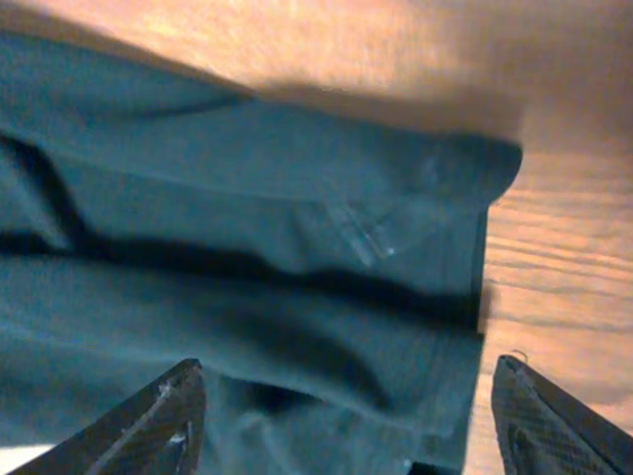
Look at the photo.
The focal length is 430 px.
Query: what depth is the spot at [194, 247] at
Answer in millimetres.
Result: 240
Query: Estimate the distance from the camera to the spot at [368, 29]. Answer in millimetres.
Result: 213
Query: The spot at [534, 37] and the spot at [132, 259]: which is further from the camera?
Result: spot at [132, 259]
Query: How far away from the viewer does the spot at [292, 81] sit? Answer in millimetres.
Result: 223
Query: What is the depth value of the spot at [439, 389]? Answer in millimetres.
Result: 201
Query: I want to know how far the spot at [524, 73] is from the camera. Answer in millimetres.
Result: 201
